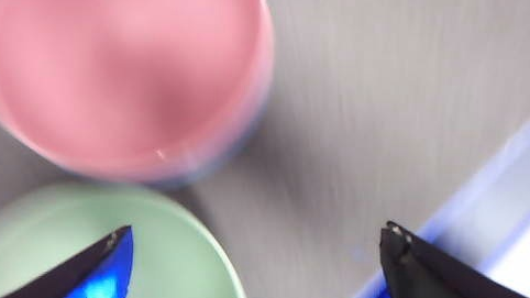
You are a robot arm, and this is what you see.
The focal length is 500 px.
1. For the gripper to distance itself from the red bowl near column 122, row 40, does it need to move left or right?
right
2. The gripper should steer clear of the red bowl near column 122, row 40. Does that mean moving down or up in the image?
down
